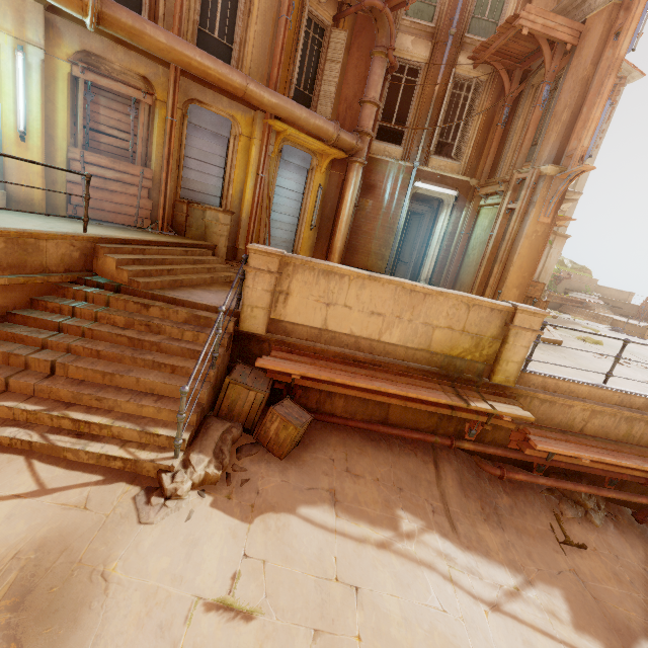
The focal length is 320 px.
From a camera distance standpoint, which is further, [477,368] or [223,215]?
[223,215]

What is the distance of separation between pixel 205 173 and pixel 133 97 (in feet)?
7.40

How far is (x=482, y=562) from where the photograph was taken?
475 centimetres

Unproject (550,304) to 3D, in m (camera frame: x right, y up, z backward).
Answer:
(16.72, 1.46, -23.94)

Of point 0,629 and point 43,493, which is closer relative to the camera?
point 0,629

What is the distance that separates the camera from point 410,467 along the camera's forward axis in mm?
5789

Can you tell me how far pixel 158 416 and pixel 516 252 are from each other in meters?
10.0

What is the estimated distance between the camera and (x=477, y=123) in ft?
38.4

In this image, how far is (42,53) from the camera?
6.37 meters

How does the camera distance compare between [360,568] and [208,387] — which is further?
[208,387]

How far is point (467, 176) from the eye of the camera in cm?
1205

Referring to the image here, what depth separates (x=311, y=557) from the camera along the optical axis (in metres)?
3.83

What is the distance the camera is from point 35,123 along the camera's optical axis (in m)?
6.63

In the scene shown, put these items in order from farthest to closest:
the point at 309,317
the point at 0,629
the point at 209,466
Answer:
1. the point at 309,317
2. the point at 209,466
3. the point at 0,629

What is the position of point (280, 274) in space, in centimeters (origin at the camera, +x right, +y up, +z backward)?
(-72, 82, -544)

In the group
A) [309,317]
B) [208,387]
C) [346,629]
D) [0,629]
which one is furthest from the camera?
[309,317]

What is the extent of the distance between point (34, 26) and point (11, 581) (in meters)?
9.06

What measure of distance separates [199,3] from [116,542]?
1137cm

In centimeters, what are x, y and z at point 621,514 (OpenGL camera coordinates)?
(613, -393, -668)

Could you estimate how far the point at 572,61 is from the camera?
8867mm

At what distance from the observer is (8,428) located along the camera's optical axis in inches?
153

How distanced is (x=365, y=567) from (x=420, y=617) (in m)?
0.75

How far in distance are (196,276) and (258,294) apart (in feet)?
7.28
